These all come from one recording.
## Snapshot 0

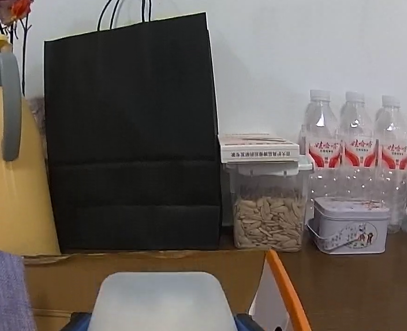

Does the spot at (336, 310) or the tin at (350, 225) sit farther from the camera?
The tin at (350, 225).
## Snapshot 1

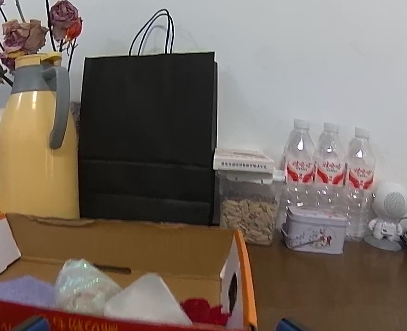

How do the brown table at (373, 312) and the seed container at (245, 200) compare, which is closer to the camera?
The brown table.
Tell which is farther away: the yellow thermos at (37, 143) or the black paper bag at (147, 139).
The black paper bag.
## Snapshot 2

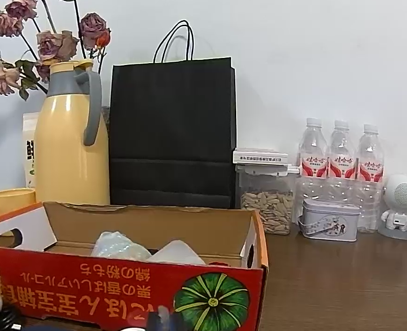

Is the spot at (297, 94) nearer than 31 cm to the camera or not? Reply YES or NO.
NO.
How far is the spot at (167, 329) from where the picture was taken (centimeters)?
10.1 cm.
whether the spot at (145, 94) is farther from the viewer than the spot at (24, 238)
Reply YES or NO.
YES.
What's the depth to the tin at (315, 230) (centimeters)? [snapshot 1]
56.3 cm.
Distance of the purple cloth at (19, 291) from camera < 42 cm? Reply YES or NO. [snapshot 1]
YES.
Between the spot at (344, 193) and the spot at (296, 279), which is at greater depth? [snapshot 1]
The spot at (344, 193).
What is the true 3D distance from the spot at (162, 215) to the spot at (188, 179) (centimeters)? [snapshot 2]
19.1 cm.
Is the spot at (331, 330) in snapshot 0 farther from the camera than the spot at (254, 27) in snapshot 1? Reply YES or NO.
NO.
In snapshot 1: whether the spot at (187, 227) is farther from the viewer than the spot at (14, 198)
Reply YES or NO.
NO.
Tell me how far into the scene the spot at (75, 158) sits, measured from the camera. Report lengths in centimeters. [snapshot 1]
54.6 cm.
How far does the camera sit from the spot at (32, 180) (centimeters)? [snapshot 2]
65.1 cm.
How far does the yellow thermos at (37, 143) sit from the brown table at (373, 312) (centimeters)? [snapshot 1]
51.9 cm.
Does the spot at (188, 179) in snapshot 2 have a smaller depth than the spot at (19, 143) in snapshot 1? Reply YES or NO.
NO.
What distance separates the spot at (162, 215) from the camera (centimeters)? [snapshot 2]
47.9 cm.
